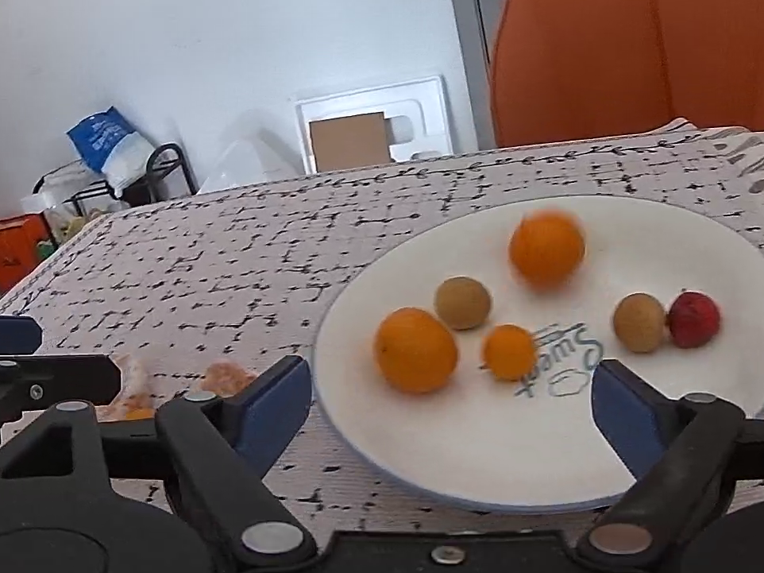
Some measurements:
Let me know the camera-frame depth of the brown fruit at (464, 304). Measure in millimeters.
around 287mm
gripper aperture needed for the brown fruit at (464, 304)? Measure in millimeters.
around 28mm
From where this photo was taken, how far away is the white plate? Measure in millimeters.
around 227mm
